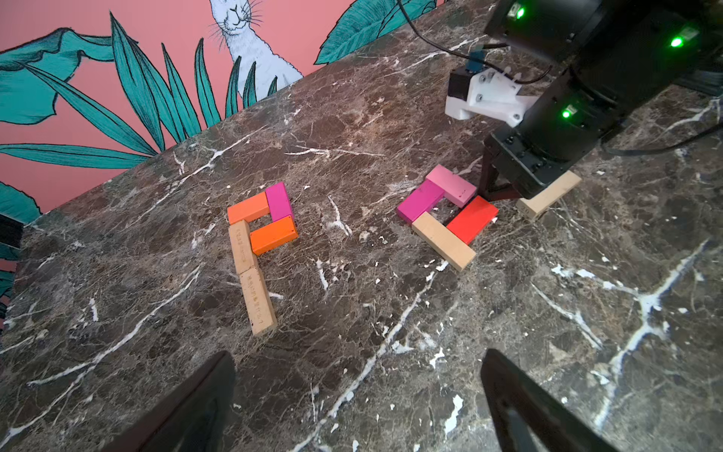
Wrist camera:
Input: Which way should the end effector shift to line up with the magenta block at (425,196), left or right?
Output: Pretty sure it's right.
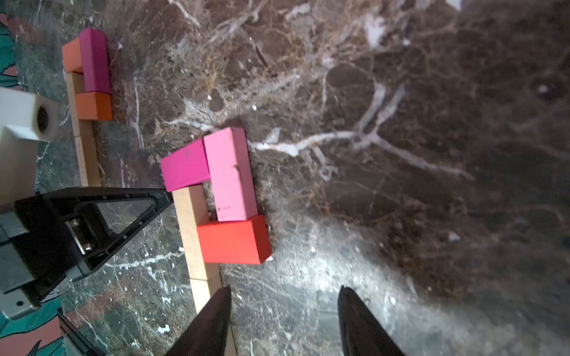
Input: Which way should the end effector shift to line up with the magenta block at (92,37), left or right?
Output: Pretty sure it's left.
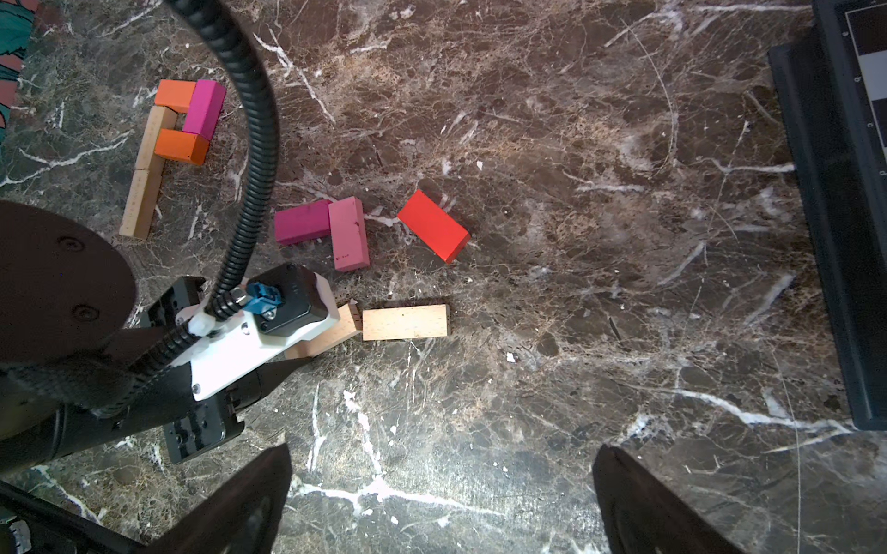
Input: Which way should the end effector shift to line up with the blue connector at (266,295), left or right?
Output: Pretty sure it's left.
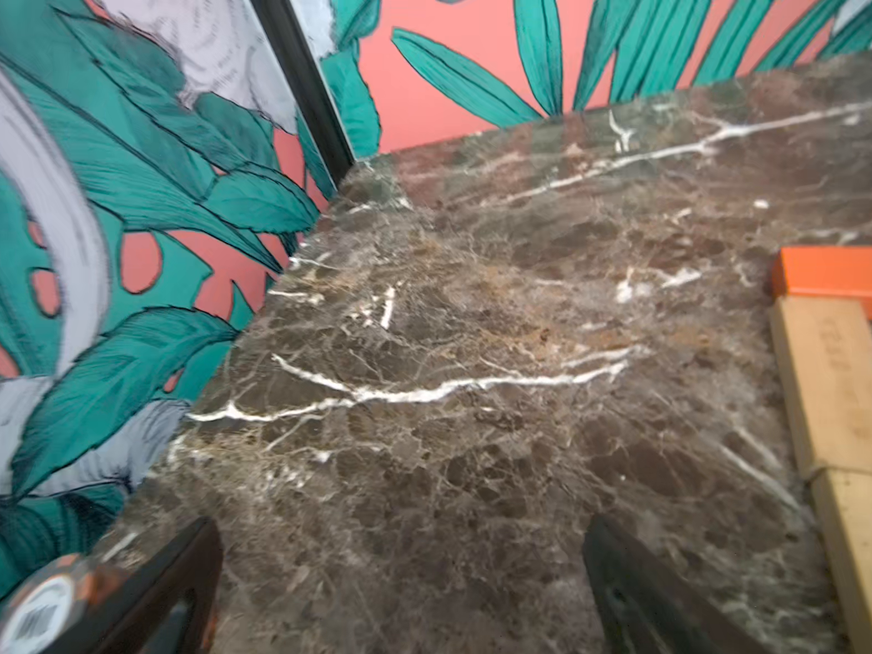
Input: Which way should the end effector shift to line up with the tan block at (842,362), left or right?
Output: Pretty sure it's right.
